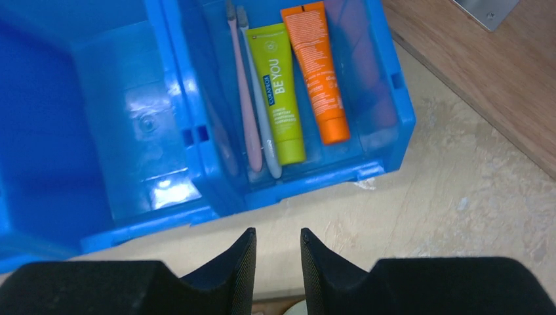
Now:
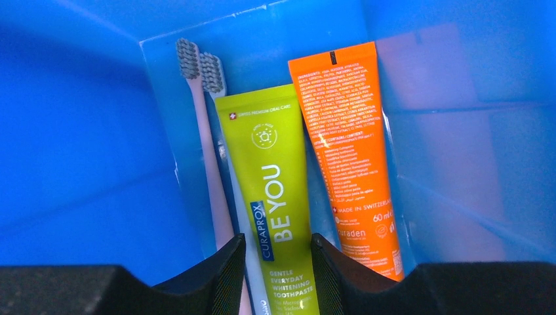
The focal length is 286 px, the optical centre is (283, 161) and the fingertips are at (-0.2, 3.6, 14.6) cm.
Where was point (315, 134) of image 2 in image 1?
[295, 42]
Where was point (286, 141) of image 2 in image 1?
[281, 49]
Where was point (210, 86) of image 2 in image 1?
[241, 24]
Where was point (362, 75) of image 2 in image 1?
[317, 15]
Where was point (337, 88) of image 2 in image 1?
[305, 21]
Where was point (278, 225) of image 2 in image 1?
[277, 85]
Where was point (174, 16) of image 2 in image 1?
out of view
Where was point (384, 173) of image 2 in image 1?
[330, 58]
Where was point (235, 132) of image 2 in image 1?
[255, 44]
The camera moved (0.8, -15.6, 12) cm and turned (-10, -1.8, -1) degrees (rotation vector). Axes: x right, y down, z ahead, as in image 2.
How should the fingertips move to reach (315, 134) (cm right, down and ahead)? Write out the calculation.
Same point in image 1: (295, 42)
Lens distortion: small
Without the rotation = (295, 42) rotated by (10, 1.8, 1) degrees = (308, -22)
Shift in y = -22 - 134 = -156 px
Pixels from centre = -22 - 161 = -183 px
Depth = (focal length · move down - pixels from centre · move ahead) / shift = (286 · (-15.6) - (-183) · 12) / (-156) = (-4461.6 - (-2196)) / (-156) = -2265.6 / (-156) = 14.5 cm
Right of the camera = (x - centre x) · depth / focal length = (315 - 283) · 14.5 / 286 = 1.6 cm
Down from the camera = (y - centre y) · depth / focal length = (134 - 161) · 14.5 / 286 = -1.4 cm
Offset = (right, down, depth) - fingertips = (1.6, -1.4, 14.5) - (-0.2, 3.6, 14.6) = (1.8, -5.0, -0.1) cm
Would closing now pinch that exact spot? no
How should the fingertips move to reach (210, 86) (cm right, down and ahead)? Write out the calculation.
Same point in image 1: (241, 24)
Lens distortion: small
Without the rotation = (241, 24) rotated by (10, 1.8, 1) degrees = (249, -44)
Shift in y = -44 - 86 = -130 px
Pixels from centre = -44 - 161 = -205 px
Depth = (focal length · move down - pixels from centre · move ahead) / shift = (286 · (-15.6) - (-205) · 12) / (-130) = (-4461.6 - (-2460)) / (-130) = -2001.6 / (-130) = 15.4 cm
Right of the camera = (x - centre x) · depth / focal length = (210 - 283) · 15.4 / 286 = -3.9 cm
Down from the camera = (y - centre y) · depth / focal length = (86 - 161) · 15.4 / 286 = -4.0 cm
Offset = (right, down, depth) - fingertips = (-3.9, -4.0, 15.4) - (-0.2, 3.6, 14.6) = (-3.7, -7.6, 0.8) cm
Would closing now pinch that exact spot? no
